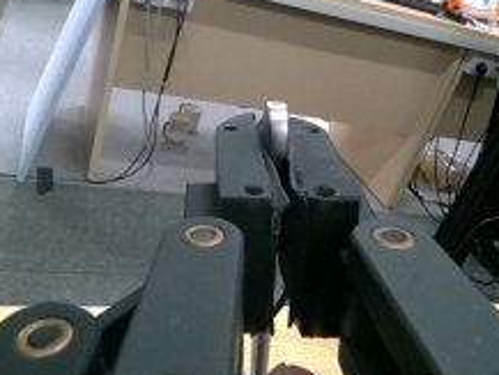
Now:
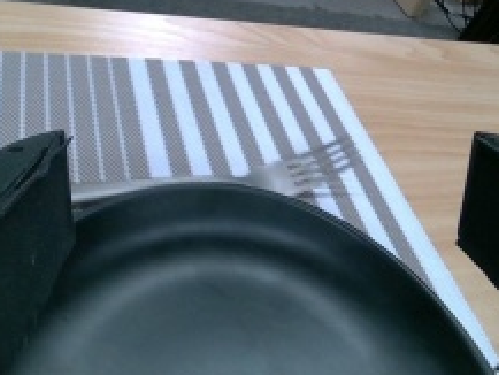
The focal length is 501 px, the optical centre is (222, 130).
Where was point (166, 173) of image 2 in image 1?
out of view
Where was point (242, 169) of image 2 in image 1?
out of view
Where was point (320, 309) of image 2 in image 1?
out of view
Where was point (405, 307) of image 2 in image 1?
out of view
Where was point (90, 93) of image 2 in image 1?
out of view
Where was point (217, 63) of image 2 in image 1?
out of view
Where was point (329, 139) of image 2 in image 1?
out of view
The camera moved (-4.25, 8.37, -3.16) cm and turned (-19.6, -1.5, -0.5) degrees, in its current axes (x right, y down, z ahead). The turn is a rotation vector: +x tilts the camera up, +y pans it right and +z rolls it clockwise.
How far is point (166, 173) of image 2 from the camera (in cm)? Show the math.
In image 1: out of view, so can't triangulate
Estimated depth ~ 26.4 cm
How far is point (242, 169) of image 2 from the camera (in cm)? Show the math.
In image 1: out of view, so can't triangulate
Estimated depth ~ 28.1 cm
